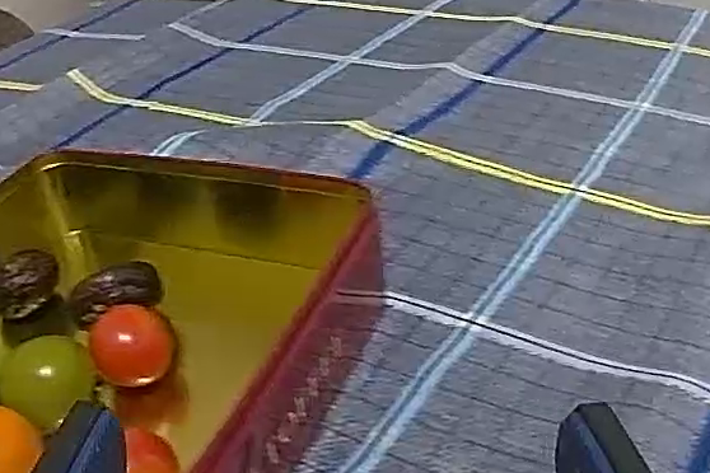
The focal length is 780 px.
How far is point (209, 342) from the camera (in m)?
0.307
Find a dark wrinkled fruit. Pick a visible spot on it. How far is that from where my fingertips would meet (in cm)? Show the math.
Where the fingertips would meet: pixel (344, 427), depth ≈ 12.9 cm
Dark wrinkled fruit: pixel (127, 281), depth ≈ 29.8 cm
Ahead = object depth - fingertip depth = 29.8 - 12.9 = 16.9 cm
Right of the fingertips ≈ -8.3 cm
Down from the fingertips ≈ -0.9 cm
Distance = √(ahead² + right² + down²) = √(16.9² + (-8.3)² + (-0.9)²) = 18.8 cm
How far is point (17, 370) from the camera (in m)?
0.256
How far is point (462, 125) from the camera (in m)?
0.442
